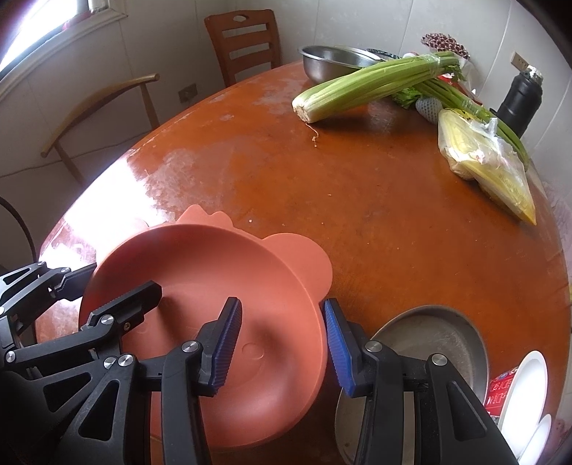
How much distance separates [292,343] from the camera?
11.2cm

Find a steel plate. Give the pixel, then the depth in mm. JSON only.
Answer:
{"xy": [434, 338], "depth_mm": 133}

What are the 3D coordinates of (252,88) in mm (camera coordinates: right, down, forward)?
(-56, -249, 329)

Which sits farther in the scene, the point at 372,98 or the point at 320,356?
the point at 372,98

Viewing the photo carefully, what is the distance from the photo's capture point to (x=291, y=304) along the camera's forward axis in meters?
0.116

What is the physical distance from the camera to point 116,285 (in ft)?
0.382

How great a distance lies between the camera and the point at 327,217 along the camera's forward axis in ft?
0.626

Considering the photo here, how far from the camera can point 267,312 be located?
124mm

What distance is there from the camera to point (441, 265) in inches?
6.79

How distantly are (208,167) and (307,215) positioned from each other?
0.376 feet

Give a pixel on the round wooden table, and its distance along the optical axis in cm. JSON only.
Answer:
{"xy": [379, 221], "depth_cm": 19.3}

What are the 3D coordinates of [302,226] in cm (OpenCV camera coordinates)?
(1.3, -0.5, 18.4)

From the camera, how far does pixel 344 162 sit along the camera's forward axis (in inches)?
9.12

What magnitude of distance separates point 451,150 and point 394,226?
169mm

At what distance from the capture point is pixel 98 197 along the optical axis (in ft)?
0.636

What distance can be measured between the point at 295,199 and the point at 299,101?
141 millimetres

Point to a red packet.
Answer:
(502, 391)

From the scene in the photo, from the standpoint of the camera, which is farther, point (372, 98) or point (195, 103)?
point (195, 103)

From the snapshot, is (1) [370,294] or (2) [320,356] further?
(1) [370,294]

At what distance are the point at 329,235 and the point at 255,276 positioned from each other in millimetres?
79
